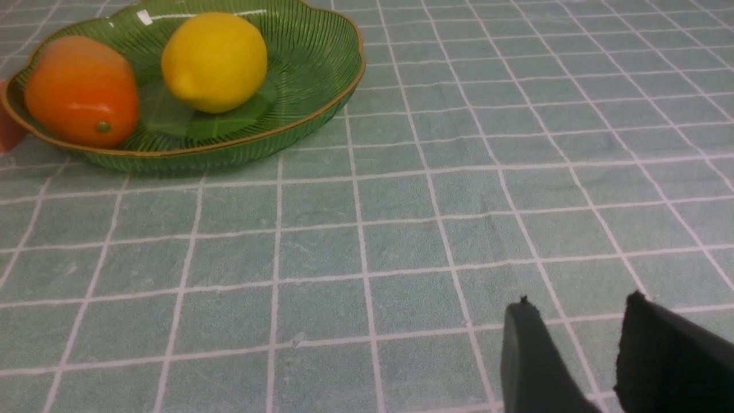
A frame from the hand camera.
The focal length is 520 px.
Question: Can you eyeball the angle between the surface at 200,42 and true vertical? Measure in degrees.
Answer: 66

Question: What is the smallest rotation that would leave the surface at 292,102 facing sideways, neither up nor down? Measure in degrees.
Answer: 85

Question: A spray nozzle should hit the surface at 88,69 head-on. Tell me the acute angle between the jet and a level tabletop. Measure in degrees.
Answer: 69

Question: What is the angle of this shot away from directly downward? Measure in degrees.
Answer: 48

